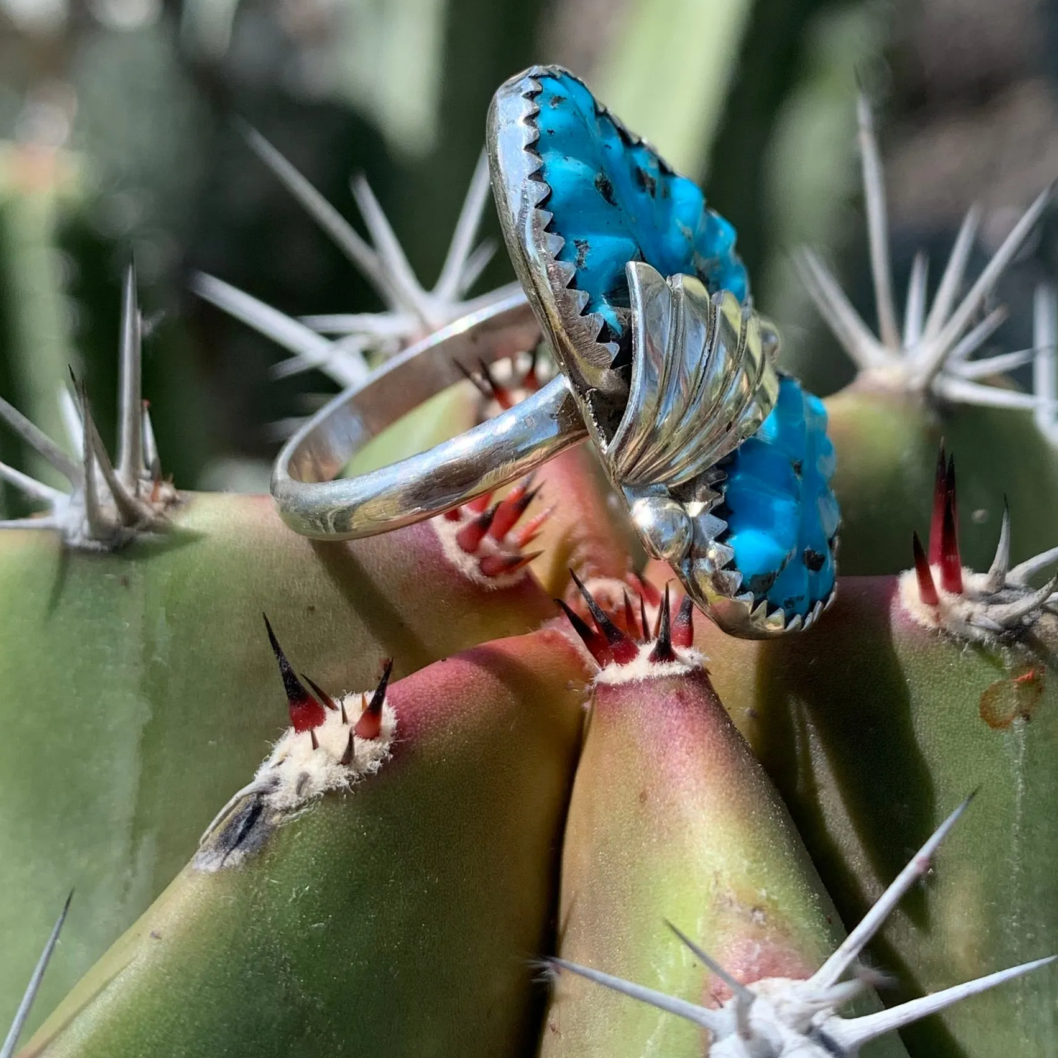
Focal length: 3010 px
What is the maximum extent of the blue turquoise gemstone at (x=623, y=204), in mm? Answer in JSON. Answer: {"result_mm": 17}
